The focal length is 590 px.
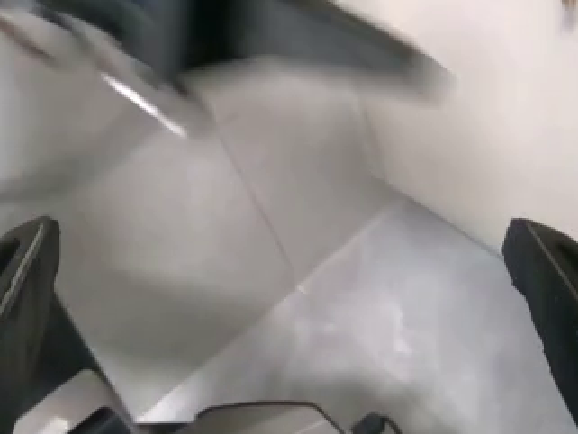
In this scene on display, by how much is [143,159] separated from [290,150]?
0.835ft

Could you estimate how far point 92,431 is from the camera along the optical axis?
0.498 metres

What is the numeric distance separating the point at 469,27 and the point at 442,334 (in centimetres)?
48.9

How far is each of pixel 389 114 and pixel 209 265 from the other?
378 mm

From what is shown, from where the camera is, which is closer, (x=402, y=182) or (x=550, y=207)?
(x=550, y=207)

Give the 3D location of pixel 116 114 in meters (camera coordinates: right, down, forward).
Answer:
(-0.225, -0.133, 0.756)

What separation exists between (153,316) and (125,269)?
0.125 m

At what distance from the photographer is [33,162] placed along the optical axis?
0.720m

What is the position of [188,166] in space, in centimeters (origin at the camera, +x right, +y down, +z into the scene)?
(-14.9, -7.4, 86.4)

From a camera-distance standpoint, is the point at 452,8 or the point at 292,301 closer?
the point at 452,8

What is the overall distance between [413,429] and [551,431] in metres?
0.185

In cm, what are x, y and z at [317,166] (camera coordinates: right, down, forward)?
(4.7, -8.3, 100.2)

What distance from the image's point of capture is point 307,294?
107.7cm

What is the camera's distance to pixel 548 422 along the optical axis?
0.813m

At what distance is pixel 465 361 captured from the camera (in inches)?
35.41

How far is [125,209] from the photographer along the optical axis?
835 millimetres

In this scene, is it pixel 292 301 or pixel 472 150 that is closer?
pixel 472 150

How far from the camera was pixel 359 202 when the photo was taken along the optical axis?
109.3 centimetres

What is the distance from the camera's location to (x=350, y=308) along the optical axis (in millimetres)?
1025

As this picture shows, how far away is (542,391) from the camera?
0.838m

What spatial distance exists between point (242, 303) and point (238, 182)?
255 millimetres
